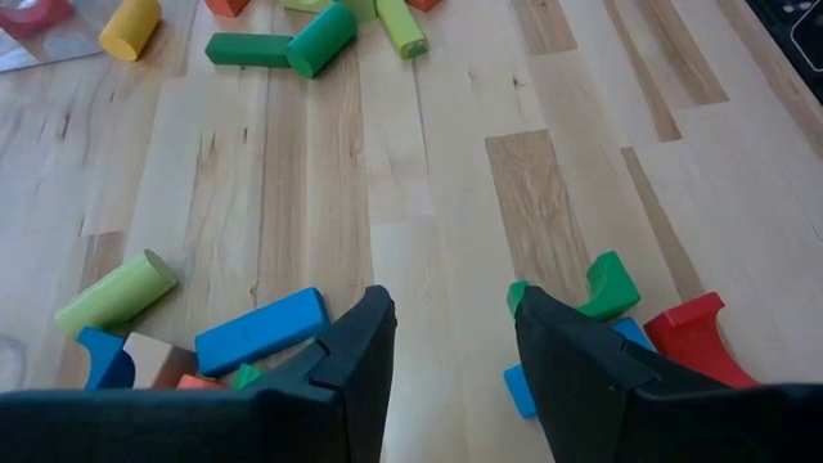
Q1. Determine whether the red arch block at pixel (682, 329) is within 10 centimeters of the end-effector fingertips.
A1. No.

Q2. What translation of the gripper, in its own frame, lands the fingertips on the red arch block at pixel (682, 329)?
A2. 12.4 centimeters to the right; 6.1 centimeters down; 8.4 centimeters forward.

